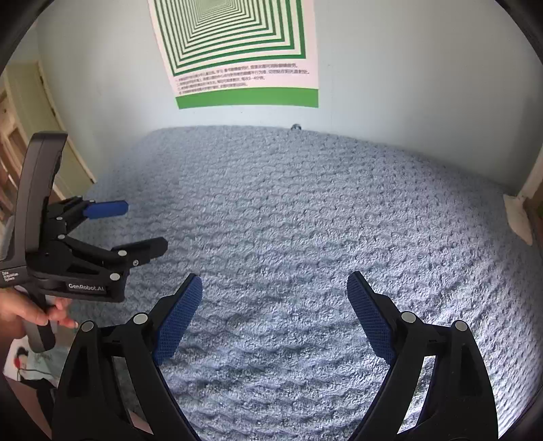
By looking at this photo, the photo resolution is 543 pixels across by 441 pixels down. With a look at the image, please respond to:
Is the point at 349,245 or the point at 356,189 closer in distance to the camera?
the point at 349,245

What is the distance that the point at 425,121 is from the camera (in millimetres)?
335

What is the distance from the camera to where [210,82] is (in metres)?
0.475

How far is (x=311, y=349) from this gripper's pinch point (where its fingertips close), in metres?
0.126

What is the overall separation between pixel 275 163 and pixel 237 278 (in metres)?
0.248

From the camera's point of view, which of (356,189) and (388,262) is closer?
(388,262)

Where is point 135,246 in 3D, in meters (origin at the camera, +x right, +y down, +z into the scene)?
(-0.102, 0.018, 0.128)

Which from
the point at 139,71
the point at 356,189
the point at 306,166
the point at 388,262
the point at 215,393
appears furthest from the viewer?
the point at 139,71

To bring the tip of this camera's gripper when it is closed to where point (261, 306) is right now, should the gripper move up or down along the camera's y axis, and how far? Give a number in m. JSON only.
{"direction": "down", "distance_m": 0.064}

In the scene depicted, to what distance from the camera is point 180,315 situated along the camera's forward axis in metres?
0.082

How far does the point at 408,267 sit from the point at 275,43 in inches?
19.83

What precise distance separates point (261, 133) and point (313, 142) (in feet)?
0.468

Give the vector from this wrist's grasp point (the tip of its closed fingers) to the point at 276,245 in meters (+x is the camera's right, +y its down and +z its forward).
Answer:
(0.002, -0.004, 0.159)

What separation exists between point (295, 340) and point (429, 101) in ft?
1.664

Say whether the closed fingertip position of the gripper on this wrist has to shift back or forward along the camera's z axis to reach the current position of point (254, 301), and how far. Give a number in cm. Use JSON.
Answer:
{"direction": "forward", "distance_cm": 11.0}

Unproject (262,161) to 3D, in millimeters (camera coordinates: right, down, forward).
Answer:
(-24, -126, 421)

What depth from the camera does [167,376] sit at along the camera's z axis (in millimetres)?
178

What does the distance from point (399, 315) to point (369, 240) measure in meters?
0.218

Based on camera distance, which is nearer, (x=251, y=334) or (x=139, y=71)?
(x=251, y=334)

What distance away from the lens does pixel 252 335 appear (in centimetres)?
21.2

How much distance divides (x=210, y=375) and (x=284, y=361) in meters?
0.088

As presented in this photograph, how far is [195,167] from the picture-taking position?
44.2 cm

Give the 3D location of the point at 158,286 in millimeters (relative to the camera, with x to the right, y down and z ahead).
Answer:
(-170, 95, 262)

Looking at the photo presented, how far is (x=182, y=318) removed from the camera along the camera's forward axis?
0.083m

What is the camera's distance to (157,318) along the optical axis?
7.0cm

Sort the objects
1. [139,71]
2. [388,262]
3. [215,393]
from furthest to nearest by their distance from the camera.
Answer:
[139,71], [388,262], [215,393]

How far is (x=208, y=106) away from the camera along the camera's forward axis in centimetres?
54.2
